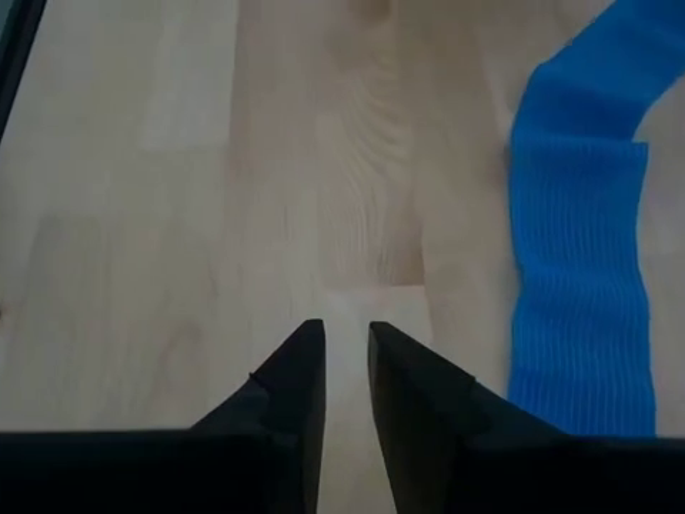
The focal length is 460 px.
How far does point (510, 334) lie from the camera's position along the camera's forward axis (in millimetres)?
184

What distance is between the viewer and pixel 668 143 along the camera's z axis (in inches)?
8.74

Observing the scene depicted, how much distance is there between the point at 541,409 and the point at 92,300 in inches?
7.17

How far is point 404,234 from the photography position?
0.661ft

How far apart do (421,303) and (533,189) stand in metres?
0.07

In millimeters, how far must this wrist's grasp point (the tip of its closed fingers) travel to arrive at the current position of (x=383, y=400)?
22

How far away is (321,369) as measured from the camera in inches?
3.15

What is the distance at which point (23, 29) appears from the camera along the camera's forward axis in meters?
0.25

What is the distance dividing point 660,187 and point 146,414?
9.23 inches

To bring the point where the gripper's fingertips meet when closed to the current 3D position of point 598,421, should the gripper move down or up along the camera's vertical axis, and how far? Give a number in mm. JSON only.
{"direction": "down", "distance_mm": 39}

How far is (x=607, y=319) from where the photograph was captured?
18.7cm

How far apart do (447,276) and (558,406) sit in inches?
2.43

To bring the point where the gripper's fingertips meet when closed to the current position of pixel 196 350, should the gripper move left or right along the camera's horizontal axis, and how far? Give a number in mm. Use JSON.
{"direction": "left", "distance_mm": 59}

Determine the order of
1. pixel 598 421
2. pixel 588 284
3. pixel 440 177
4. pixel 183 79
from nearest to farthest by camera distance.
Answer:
pixel 598 421 → pixel 588 284 → pixel 440 177 → pixel 183 79

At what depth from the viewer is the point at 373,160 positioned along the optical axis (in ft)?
0.71

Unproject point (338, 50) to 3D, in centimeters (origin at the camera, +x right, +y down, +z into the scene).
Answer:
(-0.2, -10.9, 24.6)

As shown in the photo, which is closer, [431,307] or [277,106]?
[431,307]

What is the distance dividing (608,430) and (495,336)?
0.05 meters

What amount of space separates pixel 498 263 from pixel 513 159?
0.175 feet

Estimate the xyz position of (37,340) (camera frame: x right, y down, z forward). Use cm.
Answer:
(-12.6, 3.5, 17.9)

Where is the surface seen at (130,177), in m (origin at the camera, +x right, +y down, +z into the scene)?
(-0.101, -0.038, 0.212)

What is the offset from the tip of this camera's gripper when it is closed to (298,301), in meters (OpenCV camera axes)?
(-0.019, -0.001, 0.079)

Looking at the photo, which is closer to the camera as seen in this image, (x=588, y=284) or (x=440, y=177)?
(x=588, y=284)

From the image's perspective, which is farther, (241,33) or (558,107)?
(241,33)

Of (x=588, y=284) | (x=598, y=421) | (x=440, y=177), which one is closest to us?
(x=598, y=421)

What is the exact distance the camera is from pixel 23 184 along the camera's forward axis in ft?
0.69

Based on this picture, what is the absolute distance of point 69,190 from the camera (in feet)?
0.69
